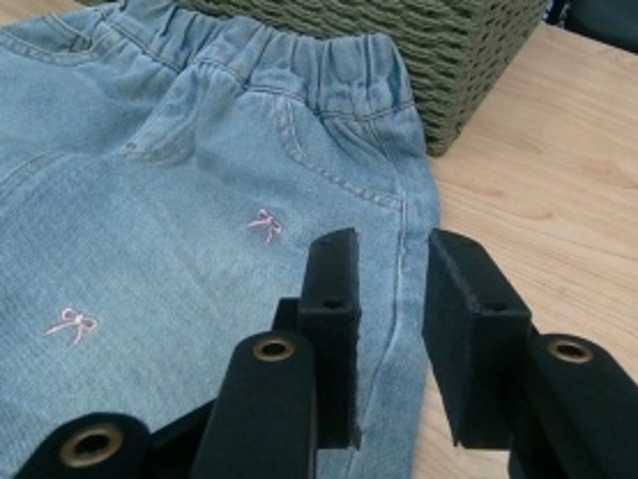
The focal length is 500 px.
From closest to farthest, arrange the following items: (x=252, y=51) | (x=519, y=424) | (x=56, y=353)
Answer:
(x=519, y=424)
(x=56, y=353)
(x=252, y=51)

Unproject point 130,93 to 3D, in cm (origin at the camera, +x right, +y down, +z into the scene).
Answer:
(-11.7, -9.1, 31.9)

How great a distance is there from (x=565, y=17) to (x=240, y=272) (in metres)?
0.92

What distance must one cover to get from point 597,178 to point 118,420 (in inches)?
13.53

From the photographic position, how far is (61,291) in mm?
230

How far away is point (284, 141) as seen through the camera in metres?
0.29

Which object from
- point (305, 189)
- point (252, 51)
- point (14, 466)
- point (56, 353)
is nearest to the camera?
point (14, 466)

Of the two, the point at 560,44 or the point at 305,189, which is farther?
the point at 560,44

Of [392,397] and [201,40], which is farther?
[201,40]

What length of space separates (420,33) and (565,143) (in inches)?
5.73

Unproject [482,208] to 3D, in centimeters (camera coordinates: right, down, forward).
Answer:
(10.0, -1.9, 30.1)

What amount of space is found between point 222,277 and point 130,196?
68 millimetres

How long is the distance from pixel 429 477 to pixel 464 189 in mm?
175

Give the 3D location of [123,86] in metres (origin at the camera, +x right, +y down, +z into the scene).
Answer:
(-0.122, -0.096, 0.320)

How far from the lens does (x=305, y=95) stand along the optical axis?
0.31m

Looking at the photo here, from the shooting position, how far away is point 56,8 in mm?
410

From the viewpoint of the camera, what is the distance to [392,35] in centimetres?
28.7

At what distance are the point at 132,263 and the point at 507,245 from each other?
0.661 ft

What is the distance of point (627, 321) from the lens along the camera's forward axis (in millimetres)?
254

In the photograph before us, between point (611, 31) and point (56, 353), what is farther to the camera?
point (611, 31)

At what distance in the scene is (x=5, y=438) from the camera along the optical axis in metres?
0.19

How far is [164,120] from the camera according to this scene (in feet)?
0.99

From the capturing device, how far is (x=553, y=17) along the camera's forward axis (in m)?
0.92
